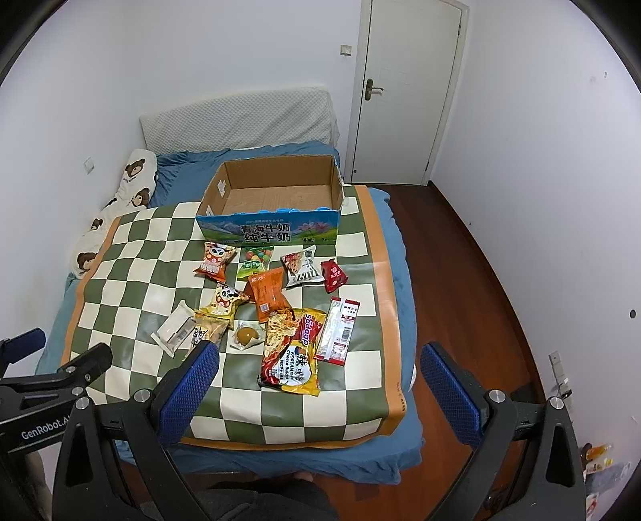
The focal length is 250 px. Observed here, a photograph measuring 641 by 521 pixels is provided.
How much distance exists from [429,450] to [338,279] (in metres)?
1.055

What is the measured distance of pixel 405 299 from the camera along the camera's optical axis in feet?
1.810

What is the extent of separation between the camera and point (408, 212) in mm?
2058

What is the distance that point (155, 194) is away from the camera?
1324 millimetres

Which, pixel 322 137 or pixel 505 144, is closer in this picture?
pixel 505 144

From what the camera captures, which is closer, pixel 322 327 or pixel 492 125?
pixel 322 327

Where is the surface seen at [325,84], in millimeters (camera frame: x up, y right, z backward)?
(1440, 46, -1504)

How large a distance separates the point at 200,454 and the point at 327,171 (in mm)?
912

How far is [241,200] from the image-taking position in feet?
2.335

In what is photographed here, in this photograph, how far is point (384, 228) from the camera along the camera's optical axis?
2.129 ft

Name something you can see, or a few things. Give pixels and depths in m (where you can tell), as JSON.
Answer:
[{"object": "orange packet", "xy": [267, 292], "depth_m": 0.519}, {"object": "wrapped egg", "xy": [245, 334], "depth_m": 0.484}, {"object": "big noodle bag", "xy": [293, 353], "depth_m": 0.443}, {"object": "green-and-white checkered mat", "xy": [131, 281], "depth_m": 0.519}, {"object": "clear white packet", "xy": [176, 332]}, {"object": "closed door", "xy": [408, 87], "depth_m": 1.532}]

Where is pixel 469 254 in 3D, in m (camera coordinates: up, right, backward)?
(0.141, 1.252, -1.787)

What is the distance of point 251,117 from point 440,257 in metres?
1.814

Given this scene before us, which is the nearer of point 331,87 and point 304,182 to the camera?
point 304,182

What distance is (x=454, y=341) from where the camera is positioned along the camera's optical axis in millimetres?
1332

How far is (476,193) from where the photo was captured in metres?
1.691

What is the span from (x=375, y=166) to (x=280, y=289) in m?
2.057

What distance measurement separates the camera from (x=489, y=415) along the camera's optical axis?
0.203 feet
